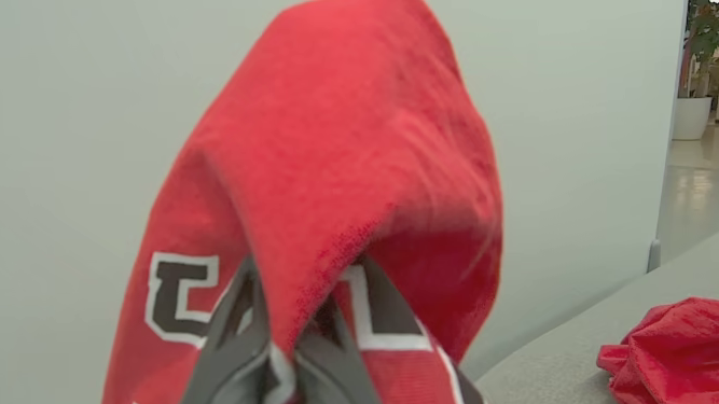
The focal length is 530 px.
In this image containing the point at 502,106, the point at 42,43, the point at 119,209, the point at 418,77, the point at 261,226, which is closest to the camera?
the point at 261,226

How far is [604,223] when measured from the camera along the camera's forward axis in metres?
1.254

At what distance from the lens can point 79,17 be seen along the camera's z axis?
458 mm

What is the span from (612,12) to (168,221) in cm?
120.9

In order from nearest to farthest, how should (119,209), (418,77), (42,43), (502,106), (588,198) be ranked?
(418,77), (42,43), (119,209), (502,106), (588,198)

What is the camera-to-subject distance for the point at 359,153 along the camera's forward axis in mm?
93

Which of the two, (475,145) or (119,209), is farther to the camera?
(119,209)

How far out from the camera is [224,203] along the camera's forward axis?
0.102m

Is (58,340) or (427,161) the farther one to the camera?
(58,340)

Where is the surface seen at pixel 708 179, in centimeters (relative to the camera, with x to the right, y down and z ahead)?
(210.5, -12.9, 359.6)

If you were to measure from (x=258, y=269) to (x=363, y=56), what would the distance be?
0.154 ft

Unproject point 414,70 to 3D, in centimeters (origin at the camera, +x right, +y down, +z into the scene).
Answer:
(1.1, -2.7, 11.5)

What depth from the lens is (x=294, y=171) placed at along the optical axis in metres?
0.091

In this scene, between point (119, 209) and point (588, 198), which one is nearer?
point (119, 209)

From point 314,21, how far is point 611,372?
1.683 ft

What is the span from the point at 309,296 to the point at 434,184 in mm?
35

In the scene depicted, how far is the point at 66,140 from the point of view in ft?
1.522

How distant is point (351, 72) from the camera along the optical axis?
10.3 centimetres

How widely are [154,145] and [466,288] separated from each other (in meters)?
0.473

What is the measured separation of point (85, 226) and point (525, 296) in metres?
0.857

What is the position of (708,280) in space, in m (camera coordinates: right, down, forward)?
(0.472, 0.109, 0.795)

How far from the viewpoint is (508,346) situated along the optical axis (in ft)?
3.525

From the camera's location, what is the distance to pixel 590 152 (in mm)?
1158
